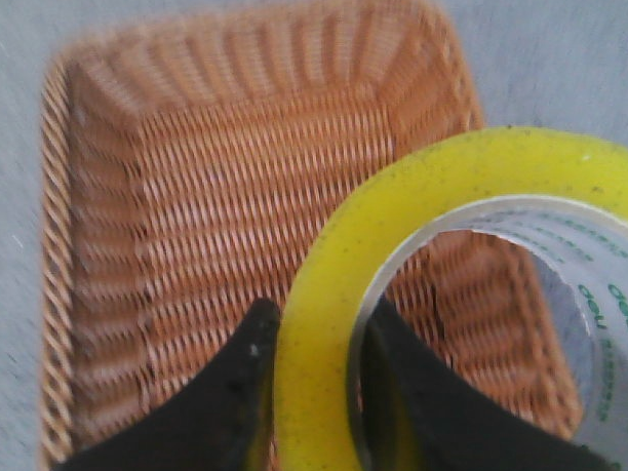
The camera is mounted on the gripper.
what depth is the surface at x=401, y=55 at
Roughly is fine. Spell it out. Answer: thirteen inches
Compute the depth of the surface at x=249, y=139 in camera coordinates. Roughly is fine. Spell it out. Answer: thirteen inches
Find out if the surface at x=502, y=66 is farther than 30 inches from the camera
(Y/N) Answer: N
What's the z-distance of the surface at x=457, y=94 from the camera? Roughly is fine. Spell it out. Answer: eleven inches
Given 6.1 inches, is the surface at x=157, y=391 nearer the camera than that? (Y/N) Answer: N
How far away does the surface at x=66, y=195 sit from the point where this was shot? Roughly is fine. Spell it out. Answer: eleven inches
